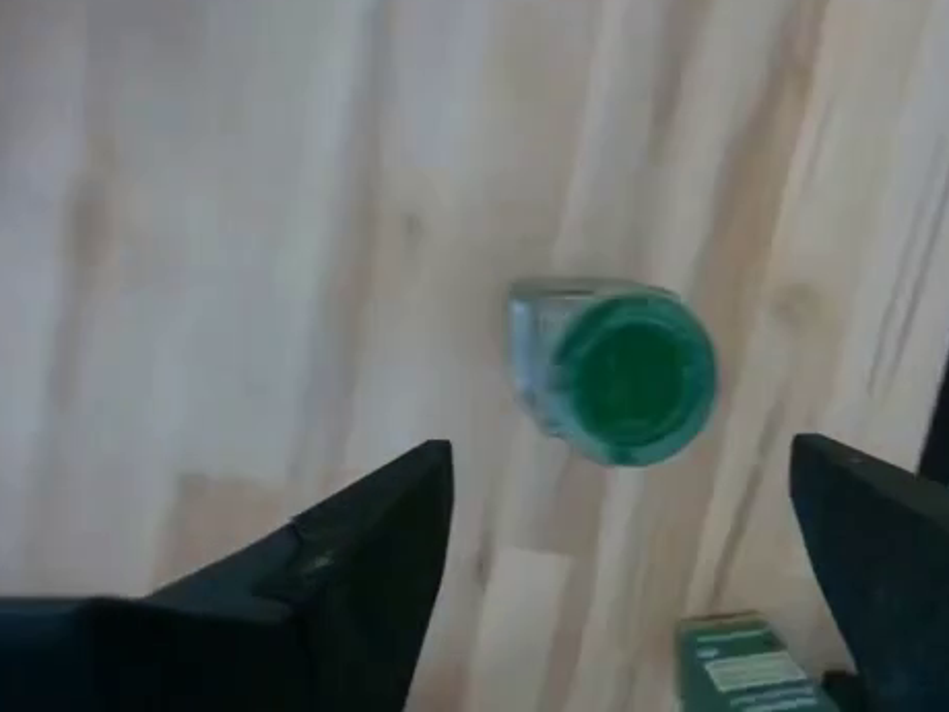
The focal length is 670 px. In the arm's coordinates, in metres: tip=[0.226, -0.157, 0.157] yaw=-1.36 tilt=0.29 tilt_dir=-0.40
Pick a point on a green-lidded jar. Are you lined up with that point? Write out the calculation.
Green-lidded jar: pixel (615, 370)
Where the gripper would land: (557, 397)
Offset right in the picture ≈ 0.015 m
Offset up in the picture ≈ 0.007 m
Picture right, in the arm's axes = (cos(yaw), sin(yaw)) = (cos(-1.36), sin(-1.36)) = (0.209, -0.978)
Picture up, in the arm's axes = (-sin(yaw), cos(yaw)) = (0.978, 0.209)
Move = offset right * picture right + offset up * picture up = 0.015 * (0.209, -0.978) + 0.007 * (0.978, 0.209) = (0.010, -0.013) m
Goal = tip + move = (0.226, -0.157) + (0.010, -0.013) = (0.236, -0.170) m
Length of the move = sqrt(0.010^2 + (-0.013)^2) = 0.016 m
Lined up (within 0.02 m)? 0.016 < 0.02, so yes
